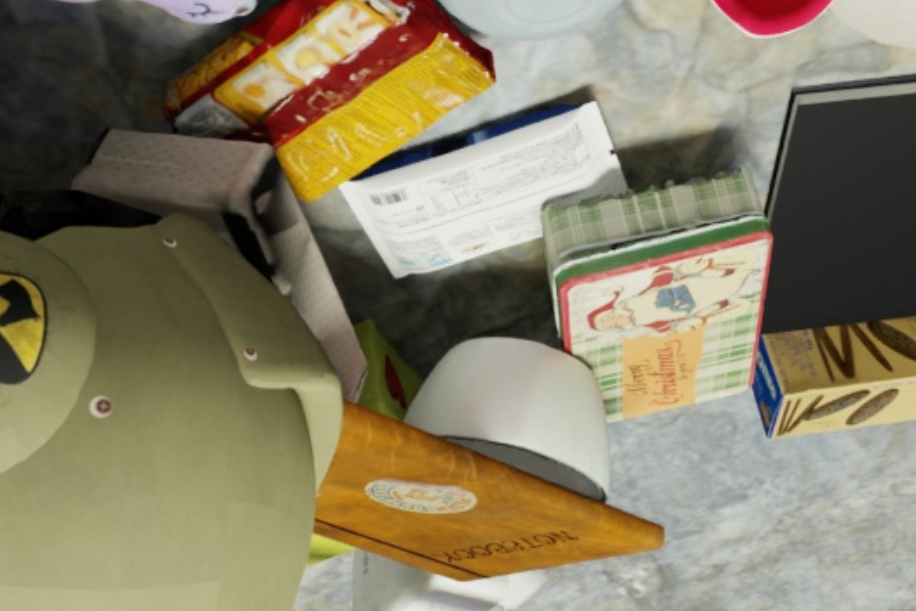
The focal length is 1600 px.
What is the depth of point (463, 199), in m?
0.806
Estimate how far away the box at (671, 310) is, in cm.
88.0
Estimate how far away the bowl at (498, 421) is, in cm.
86.5
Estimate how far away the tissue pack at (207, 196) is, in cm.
77.0
